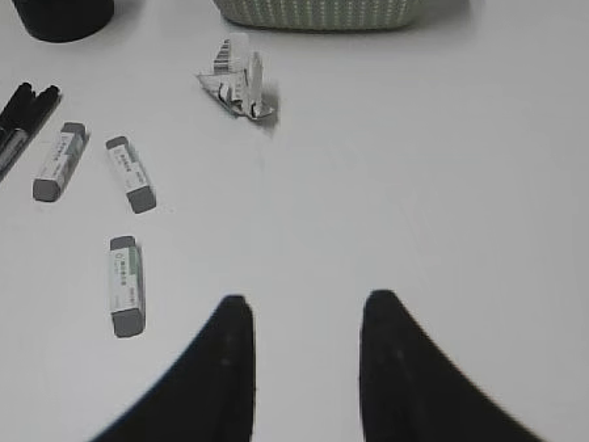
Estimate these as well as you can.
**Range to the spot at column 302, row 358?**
About 35 cm

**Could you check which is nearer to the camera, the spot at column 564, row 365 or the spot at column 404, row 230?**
The spot at column 564, row 365

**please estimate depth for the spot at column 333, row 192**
About 41 cm

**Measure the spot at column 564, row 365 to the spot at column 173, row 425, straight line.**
About 30 cm

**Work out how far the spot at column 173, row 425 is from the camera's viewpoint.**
About 8 cm

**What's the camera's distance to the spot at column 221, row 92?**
About 45 cm

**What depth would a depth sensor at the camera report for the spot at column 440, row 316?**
About 35 cm

